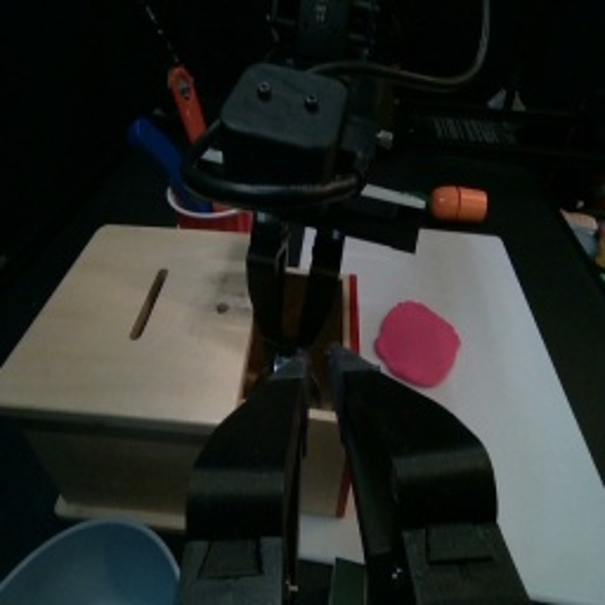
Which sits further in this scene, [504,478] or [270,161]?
[504,478]

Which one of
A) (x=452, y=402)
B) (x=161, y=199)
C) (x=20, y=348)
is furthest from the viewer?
(x=161, y=199)

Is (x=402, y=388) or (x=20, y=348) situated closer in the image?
(x=402, y=388)

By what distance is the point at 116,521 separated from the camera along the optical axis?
8.37 inches

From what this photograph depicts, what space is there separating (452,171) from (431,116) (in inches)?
7.44

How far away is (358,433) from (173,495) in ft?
0.60

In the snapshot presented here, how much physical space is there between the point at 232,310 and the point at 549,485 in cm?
26.8

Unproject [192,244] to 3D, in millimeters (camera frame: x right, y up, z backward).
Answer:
(-84, 33, -281)

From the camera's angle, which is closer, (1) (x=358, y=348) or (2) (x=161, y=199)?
(1) (x=358, y=348)

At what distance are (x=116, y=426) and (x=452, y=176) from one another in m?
0.58

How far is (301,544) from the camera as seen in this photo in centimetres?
26.3

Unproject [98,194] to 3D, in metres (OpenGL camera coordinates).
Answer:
(-0.306, 0.121, -0.547)

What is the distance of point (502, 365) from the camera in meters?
0.36

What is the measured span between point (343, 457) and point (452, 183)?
47.2 centimetres

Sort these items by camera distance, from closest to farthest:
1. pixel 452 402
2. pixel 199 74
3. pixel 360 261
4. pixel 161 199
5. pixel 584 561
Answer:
pixel 584 561 < pixel 452 402 < pixel 360 261 < pixel 161 199 < pixel 199 74

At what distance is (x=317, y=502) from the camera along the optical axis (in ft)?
0.87

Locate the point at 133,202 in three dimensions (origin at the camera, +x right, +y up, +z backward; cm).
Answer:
(-24.8, 11.1, -53.7)

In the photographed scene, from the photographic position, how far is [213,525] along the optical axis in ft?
0.23

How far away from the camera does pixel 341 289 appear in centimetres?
28.0

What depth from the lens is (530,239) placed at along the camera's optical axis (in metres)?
0.50

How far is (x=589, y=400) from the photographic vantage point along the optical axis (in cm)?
34.1

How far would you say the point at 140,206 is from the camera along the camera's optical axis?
0.53 meters

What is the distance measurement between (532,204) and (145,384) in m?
0.58
